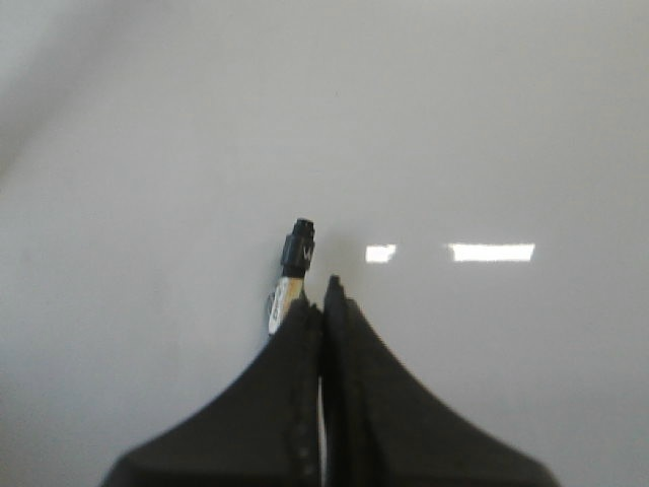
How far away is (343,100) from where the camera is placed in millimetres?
399

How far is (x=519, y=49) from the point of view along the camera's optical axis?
0.405 metres

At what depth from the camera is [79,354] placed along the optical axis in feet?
1.194

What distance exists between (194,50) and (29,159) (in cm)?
15.5

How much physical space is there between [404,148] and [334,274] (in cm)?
11.3

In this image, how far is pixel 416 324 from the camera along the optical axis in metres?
0.362

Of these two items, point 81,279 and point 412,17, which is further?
point 412,17

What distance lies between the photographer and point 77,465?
0.353 metres

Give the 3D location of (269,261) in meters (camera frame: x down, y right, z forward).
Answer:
(0.030, -0.042, 0.372)

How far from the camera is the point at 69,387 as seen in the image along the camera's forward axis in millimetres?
361

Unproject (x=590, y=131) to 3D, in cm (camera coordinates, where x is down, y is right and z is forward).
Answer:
(-6.9, 20.5, 38.8)

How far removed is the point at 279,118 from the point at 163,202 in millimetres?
111

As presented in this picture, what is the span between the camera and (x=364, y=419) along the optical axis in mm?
74

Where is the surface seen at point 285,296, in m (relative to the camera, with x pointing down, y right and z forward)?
(0.054, -0.028, 0.352)

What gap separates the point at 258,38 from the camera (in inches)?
16.18

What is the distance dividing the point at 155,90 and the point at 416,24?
219 mm

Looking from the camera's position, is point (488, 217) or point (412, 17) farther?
point (412, 17)

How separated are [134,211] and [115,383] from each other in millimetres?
126

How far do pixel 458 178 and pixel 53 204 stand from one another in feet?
1.027

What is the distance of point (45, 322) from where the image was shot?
1.209ft
